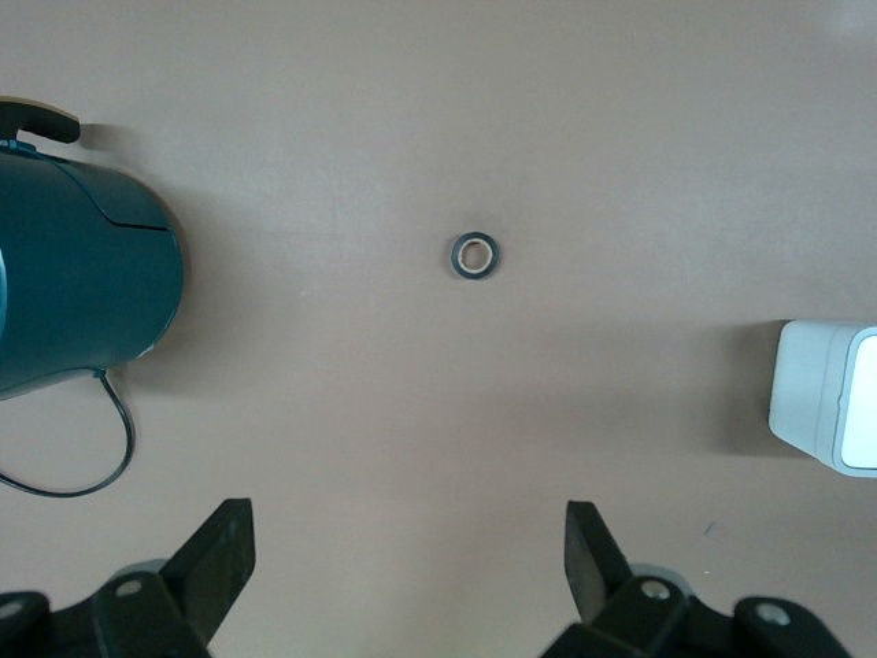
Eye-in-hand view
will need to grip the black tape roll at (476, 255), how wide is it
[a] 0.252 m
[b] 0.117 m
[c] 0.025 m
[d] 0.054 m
[d] 0.054 m

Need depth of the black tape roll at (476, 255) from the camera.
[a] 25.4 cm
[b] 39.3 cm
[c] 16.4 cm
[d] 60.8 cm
[d] 60.8 cm

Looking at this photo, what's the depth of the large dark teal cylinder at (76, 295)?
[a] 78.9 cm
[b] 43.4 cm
[b] 43.4 cm

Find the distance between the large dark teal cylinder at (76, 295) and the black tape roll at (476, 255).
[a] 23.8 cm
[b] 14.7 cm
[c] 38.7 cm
[c] 38.7 cm

